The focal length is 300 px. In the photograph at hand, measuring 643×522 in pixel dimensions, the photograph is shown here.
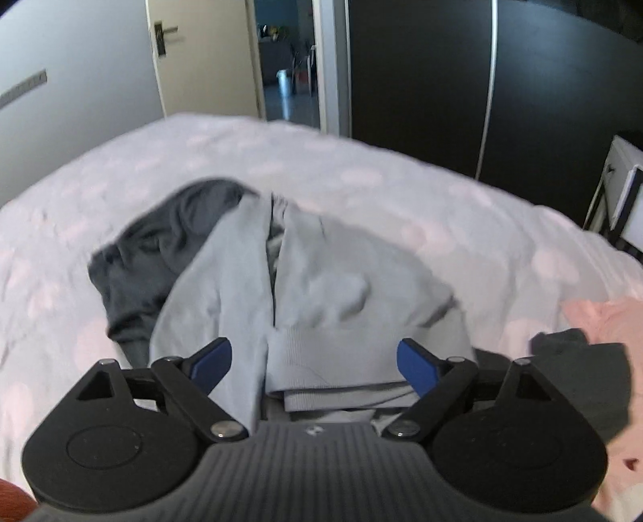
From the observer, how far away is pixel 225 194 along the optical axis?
0.382 m

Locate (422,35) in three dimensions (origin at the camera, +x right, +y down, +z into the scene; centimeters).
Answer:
(49.1, -108.2, 101.0)

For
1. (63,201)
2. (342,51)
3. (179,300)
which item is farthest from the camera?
(342,51)

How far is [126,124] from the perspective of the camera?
1475mm

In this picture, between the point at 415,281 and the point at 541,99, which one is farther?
the point at 541,99

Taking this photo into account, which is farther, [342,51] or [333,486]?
[342,51]

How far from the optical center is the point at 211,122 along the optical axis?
2.808ft

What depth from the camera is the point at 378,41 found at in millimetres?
1182

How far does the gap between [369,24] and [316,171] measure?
51.01 inches

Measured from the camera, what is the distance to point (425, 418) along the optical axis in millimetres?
60

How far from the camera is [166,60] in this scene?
1.396m

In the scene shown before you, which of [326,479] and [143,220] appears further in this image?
[143,220]

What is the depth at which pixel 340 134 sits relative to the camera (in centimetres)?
169.4

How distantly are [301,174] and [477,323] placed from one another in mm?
373

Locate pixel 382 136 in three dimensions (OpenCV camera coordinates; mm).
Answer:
(369, -739, 1532)

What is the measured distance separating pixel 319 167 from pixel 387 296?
0.370 m

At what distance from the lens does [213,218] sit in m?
0.355

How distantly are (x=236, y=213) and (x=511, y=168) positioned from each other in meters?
1.275

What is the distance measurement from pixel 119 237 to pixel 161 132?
0.694 meters

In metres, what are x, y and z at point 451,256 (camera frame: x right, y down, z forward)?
(0.157, -0.015, 0.323)

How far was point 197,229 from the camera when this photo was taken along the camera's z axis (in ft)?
1.173

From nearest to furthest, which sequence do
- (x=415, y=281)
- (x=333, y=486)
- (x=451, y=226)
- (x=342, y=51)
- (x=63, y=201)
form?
(x=333, y=486) → (x=415, y=281) → (x=451, y=226) → (x=63, y=201) → (x=342, y=51)

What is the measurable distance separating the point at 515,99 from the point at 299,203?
1145 mm
